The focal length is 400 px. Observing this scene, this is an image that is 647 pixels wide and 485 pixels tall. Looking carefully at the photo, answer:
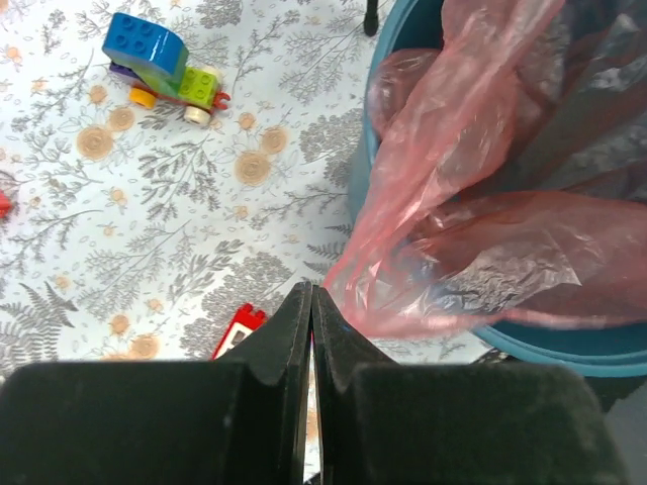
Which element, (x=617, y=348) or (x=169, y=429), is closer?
(x=169, y=429)

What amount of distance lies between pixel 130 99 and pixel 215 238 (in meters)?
0.188

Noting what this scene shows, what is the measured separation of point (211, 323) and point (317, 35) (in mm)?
358

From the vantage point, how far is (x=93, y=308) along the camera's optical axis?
0.447m

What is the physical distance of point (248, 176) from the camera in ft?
1.502

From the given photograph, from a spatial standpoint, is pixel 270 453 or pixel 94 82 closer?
pixel 270 453

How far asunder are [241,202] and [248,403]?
434 mm

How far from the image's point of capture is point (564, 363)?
19.2 cm

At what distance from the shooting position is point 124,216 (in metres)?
0.451

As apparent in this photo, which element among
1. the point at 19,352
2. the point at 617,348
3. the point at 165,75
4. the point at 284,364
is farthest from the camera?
the point at 19,352

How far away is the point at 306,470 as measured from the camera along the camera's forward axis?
0.335 ft

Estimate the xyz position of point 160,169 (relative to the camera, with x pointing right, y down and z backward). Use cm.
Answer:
(-17.8, -8.8, -45.3)

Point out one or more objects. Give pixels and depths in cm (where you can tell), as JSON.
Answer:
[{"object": "film", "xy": [465, 232]}, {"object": "bin", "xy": [566, 344], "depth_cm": 20.6}]

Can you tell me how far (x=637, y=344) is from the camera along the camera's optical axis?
8.06 inches

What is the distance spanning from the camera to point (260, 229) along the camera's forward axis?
457 mm

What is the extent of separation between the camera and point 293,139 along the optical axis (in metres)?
0.461

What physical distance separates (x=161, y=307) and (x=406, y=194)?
0.379m

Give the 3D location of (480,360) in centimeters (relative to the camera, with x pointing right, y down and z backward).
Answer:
(19.6, 13.6, -46.9)
